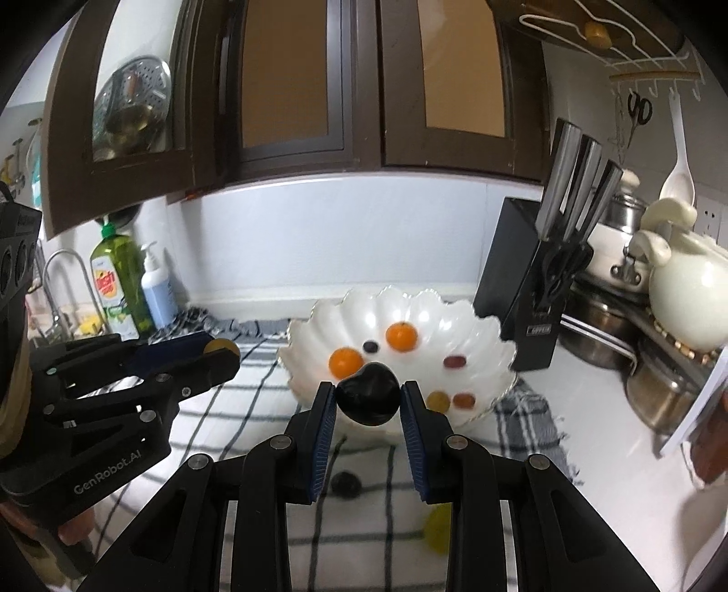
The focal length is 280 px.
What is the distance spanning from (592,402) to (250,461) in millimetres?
418

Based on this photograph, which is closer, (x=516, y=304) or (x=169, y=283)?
(x=516, y=304)

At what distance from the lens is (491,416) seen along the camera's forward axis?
0.964ft

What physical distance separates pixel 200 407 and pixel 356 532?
0.831ft

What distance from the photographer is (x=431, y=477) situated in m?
0.068

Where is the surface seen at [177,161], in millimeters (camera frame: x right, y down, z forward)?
(-310, -247, 329)

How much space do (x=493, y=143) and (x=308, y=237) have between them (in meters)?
0.399

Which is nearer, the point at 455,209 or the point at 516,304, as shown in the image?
the point at 516,304

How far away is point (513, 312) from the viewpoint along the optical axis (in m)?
0.330

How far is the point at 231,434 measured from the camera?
0.904 feet

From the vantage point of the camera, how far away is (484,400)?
0.271m

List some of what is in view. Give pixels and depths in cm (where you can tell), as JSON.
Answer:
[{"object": "dark fruit", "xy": [345, 483], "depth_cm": 21.3}, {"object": "dark plum", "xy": [369, 399], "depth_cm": 11.4}, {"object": "bowl", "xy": [482, 342], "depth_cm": 35.5}, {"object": "sink tap", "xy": [94, 301]}]

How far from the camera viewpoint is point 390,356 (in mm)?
395

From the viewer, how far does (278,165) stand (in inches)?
20.26

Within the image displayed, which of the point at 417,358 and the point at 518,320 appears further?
the point at 417,358

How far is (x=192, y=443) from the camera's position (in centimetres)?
25.6

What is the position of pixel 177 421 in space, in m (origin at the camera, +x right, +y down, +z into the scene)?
(-0.247, 0.139, 0.283)

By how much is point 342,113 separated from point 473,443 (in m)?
0.606
